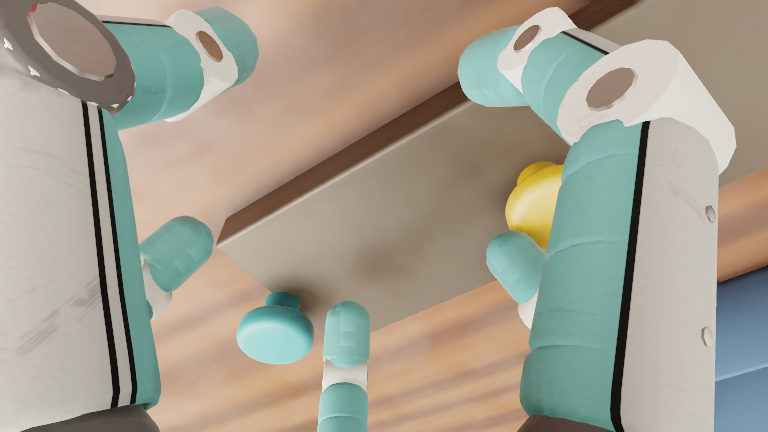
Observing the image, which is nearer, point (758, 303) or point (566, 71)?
point (566, 71)

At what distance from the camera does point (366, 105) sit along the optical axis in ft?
0.557

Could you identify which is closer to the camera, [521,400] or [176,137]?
[521,400]

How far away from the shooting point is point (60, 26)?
0.054 m

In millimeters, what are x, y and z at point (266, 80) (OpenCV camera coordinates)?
(-44, -50, 162)

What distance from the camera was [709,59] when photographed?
142mm

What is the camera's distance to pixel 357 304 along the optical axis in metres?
0.175

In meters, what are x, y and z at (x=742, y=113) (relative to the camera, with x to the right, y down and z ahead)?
(0.127, -0.036, 0.154)

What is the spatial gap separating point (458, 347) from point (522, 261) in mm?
146

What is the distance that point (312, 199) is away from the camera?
173mm

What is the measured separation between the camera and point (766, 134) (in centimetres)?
16.0

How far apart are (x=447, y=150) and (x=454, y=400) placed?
222 millimetres

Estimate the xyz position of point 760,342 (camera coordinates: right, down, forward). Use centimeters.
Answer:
(18.1, 6.1, 21.0)

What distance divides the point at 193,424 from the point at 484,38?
33.9 cm

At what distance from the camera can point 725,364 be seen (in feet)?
0.696

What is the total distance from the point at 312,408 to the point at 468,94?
0.275 m

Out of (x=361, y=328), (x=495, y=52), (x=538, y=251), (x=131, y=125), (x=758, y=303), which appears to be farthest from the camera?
(x=758, y=303)

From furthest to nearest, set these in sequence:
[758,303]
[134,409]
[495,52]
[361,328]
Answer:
1. [758,303]
2. [361,328]
3. [495,52]
4. [134,409]

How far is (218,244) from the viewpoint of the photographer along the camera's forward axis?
0.187 meters

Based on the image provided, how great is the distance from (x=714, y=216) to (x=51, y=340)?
7.0 centimetres

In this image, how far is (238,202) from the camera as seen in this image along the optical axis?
197 millimetres

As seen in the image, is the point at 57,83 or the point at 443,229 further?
the point at 443,229
